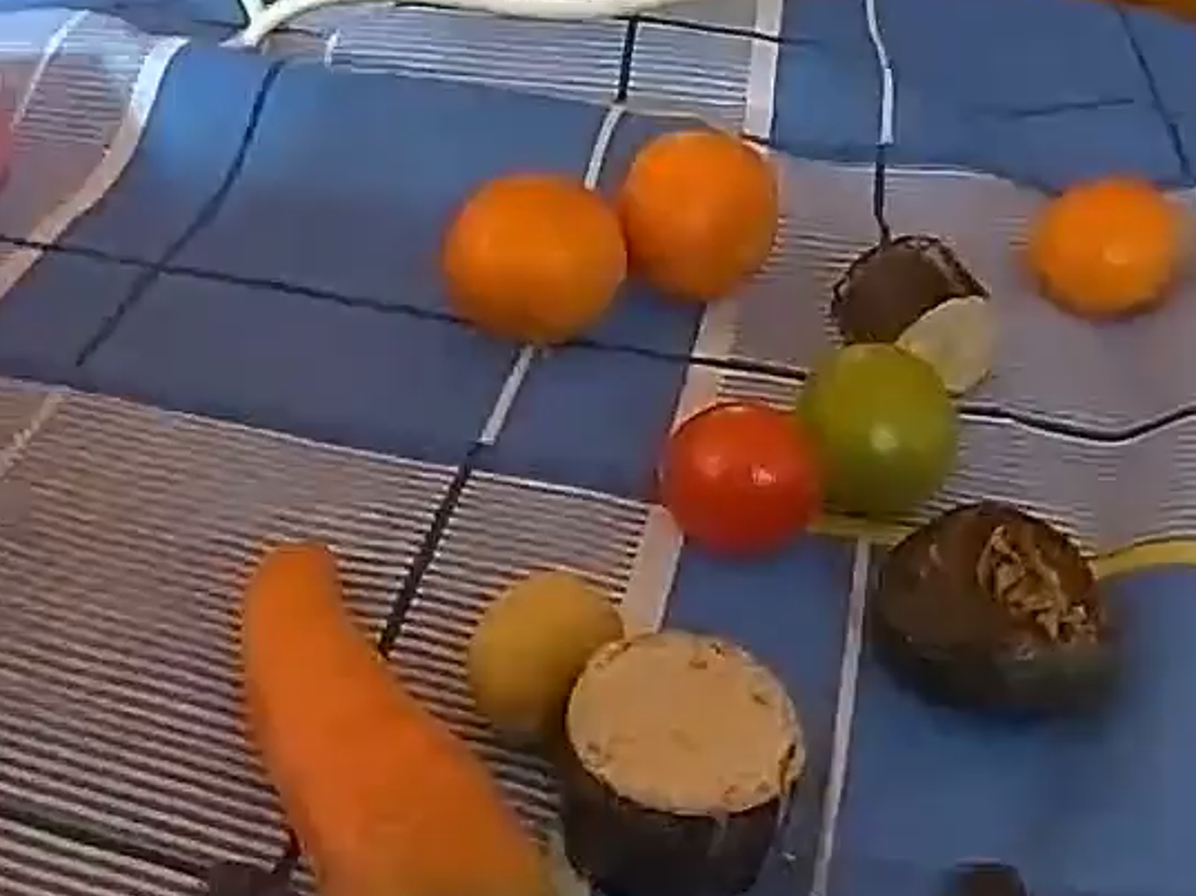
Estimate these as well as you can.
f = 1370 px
Input: After turning the picture upside down, would the red tomato at column 743, row 479 end up nearer the top edge than the carrot at column 394, row 785?
Output: no
Input: Which side of the red tomato at column 743, row 479 needs a block so the carrot at column 394, row 785 can't slide sideways into it, right or left, from the camera's view?
Output: left
Input: Were the small yellowish fruit at column 543, row 652 swapped with the red tomato at column 743, row 479, would the small yellowish fruit at column 543, row 652 move toward the left side of the frame?
Output: no
Input: For someone standing opposite the camera and facing it, is the small yellowish fruit at column 543, row 652 to their right or left of the green fruit at column 876, row 430?
Output: right
Input: In 'from the camera, the green fruit at column 876, row 430 is on the ___ of the carrot at column 394, row 785', which option is incorrect, right or left?
Output: left
